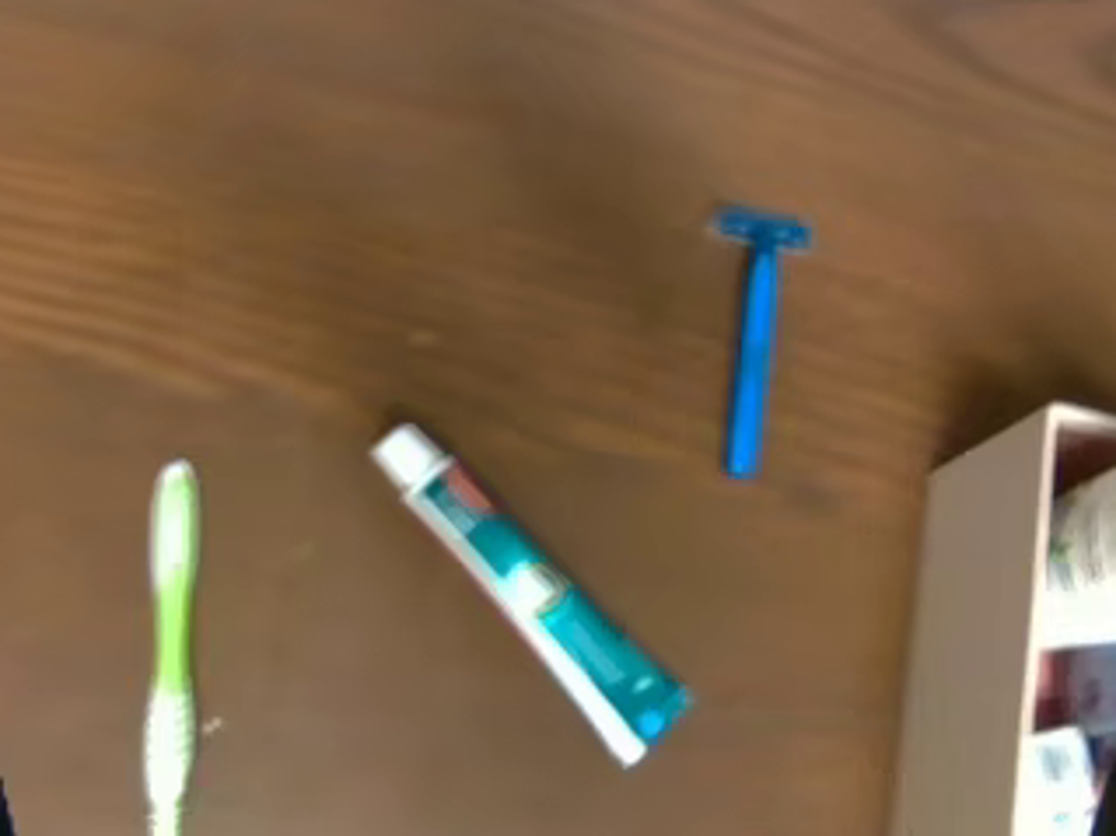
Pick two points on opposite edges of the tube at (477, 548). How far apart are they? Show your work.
Physical span ~ 14.5 cm
Endpoints: (375, 446), (662, 733)
Apparent span = sqrt((662 - 375)**2 + (733 - 446)**2) = 406 px
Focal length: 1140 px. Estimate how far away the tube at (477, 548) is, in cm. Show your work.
Depth = focal length * physical span / apparent span = 1140 * 14.5 / 406 = 40.7 cm
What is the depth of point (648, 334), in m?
0.46
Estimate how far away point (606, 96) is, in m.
0.49
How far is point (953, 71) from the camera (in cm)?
51.7
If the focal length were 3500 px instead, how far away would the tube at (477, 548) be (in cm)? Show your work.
Depth = focal length * physical span / apparent span = 3500 * 14.5 / 406 = 125.0 cm
